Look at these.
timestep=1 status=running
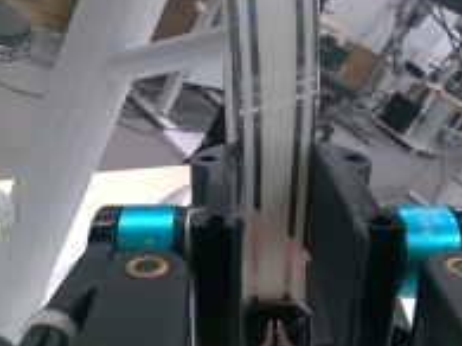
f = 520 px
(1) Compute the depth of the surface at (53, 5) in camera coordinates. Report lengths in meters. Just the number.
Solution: 2.563
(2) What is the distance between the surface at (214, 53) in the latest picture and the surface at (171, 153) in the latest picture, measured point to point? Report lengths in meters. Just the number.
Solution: 2.040
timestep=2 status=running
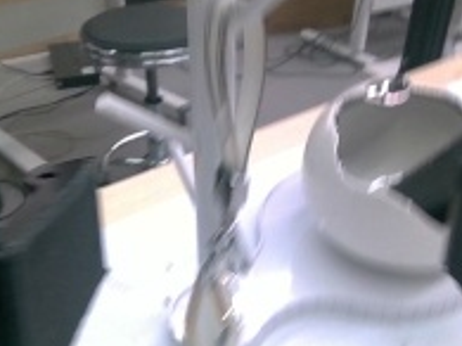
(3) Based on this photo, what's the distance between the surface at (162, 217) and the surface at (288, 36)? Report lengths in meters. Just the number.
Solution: 2.317
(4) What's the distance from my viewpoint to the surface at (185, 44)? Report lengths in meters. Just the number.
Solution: 1.097
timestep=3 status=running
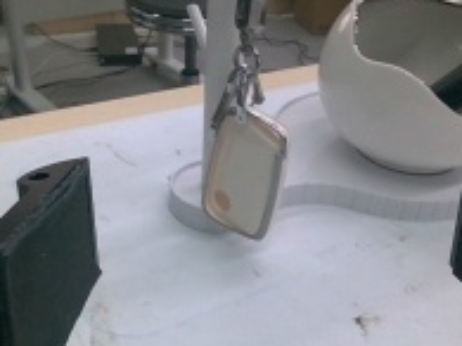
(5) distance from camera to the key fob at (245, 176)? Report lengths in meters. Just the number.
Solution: 0.267
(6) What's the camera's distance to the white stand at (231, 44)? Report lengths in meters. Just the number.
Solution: 0.263
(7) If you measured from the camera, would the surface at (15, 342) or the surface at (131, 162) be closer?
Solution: surface at (15, 342)
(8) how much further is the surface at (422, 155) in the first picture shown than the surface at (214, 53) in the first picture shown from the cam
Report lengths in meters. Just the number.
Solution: 4.021
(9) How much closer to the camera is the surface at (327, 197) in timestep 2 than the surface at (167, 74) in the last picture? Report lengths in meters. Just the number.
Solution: 1.725
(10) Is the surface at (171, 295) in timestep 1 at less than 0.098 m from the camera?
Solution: Yes.
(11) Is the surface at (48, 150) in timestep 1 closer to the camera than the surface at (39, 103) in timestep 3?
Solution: Yes.
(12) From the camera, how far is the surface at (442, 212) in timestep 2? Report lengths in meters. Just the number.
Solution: 0.286
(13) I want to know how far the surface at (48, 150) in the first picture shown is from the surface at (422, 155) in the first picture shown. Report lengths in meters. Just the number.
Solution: 4.300
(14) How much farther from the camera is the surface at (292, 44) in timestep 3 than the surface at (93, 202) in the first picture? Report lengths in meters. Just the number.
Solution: 2.037
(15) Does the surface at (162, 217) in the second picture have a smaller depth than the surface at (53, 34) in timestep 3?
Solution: Yes.
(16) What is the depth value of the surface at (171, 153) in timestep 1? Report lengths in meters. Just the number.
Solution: 2.136
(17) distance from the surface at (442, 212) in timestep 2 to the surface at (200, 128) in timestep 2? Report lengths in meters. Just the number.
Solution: 0.146
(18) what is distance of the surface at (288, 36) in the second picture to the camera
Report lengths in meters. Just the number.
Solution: 2.590
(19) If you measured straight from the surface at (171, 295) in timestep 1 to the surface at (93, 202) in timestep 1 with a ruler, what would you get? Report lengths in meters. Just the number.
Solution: 0.390
